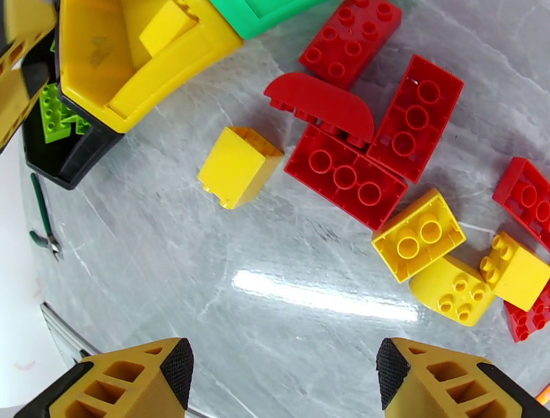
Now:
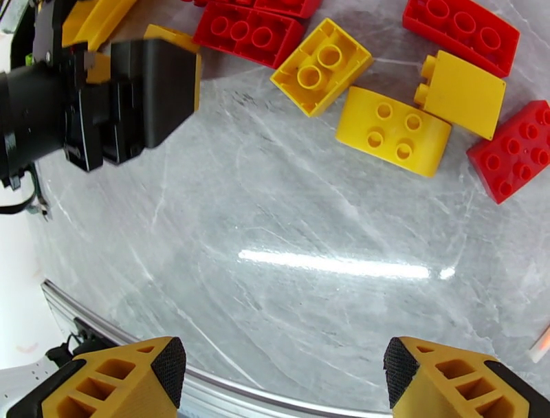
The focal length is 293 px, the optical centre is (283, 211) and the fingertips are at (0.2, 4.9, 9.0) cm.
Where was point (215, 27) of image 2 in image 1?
[314, 161]
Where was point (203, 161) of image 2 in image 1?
[271, 279]
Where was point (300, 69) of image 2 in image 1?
[401, 239]
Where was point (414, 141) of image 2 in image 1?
[473, 306]
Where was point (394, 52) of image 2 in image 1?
[476, 218]
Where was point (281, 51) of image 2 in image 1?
[388, 217]
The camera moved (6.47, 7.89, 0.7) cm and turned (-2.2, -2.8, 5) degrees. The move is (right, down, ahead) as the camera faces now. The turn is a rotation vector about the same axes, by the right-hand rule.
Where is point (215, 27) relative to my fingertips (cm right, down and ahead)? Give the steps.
Match in image 1: (314, 161)
Lens distortion: too large to triangulate
Depth: about 14.9 cm
Right of the camera: about -4.2 cm
Down from the camera: about -11.4 cm
From the fingertips = (right, down, depth) - fingertips = (-4.2, -11.4, 14.9) - (0.2, 4.9, 9.0) = (-4.4, -16.3, 5.9) cm
Between the fingers? no
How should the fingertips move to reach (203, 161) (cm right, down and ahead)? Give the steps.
Match in image 1: (271, 279)
Lens distortion: small
Without the rotation = (271, 279) rotated by (2.2, 2.8, -5) degrees = (291, 267)
Disparity in y = 267 - 161 = 106 px
Pixels from centre = 267 - 211 = 56 px
Depth = (focal length * move down - pixels from centre * move ahead) / disparity = (293 * 7.89 - 56 * 0.7) / 106 = (2311.77 - 39.2) / 106 = 2272.57 / 106 = 21.4 cm
Right of the camera: about -6.0 cm
Down from the camera: about -3.7 cm
From the fingertips = (right, down, depth) - fingertips = (-6.0, -3.7, 21.4) - (0.2, 4.9, 9.0) = (-6.2, -8.6, 12.4) cm
Between the fingers? no
